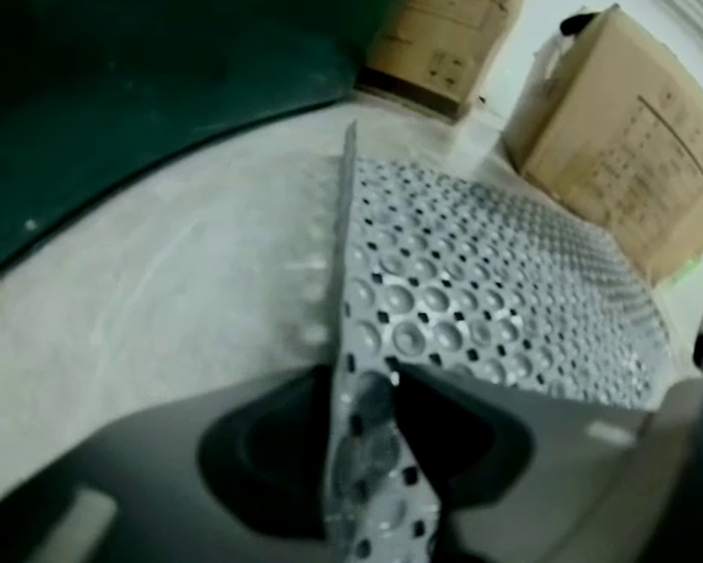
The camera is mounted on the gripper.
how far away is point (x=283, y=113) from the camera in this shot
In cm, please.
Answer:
29 centimeters
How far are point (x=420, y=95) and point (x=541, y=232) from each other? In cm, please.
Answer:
52 centimeters
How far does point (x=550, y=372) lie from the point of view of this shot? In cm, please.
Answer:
13 centimeters
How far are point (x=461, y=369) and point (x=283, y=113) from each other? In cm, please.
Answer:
39 centimeters
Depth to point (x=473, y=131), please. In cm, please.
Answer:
56 centimeters
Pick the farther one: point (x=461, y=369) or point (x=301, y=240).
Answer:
Point (x=301, y=240)
